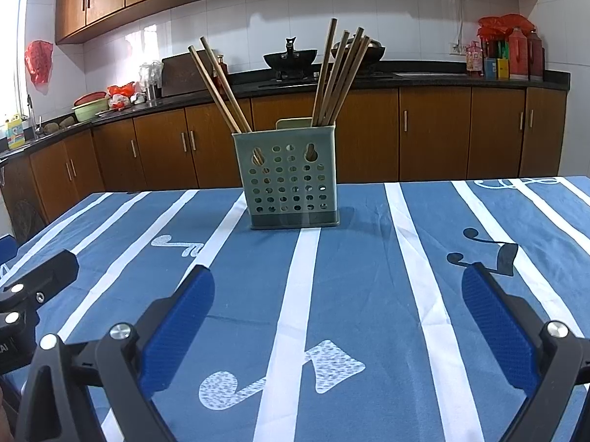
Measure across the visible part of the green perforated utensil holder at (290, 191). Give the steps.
Real size ≈ 12.9 cm
Edge pixels: (240, 176), (335, 171)
Size in pixels = √((335 - 240)² + (176 - 171)²) = 95 px
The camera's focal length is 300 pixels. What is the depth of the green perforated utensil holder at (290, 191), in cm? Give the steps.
Depth = focal length × real size / size in pixels = 300 × 12.9 / 95 = 40.7 cm
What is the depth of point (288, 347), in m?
0.230
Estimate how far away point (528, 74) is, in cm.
162.6
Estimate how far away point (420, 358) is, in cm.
21.1
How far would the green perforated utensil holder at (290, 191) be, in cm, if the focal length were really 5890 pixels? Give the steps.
Depth = focal length × real size / size in pixels = 5890 × 12.9 / 95 = 799.8 cm
